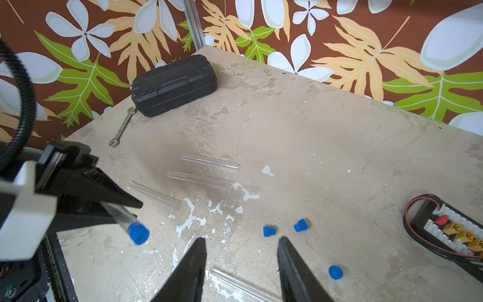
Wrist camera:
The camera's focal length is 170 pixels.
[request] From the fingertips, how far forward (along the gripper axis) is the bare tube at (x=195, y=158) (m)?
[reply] 0.288
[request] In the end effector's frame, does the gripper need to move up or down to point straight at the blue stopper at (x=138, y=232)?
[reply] down
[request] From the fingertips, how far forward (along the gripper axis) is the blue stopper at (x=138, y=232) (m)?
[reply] 0.056
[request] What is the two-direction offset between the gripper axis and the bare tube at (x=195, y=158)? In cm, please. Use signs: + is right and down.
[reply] [-11.0, 10.8]
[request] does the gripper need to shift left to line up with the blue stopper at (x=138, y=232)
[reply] yes
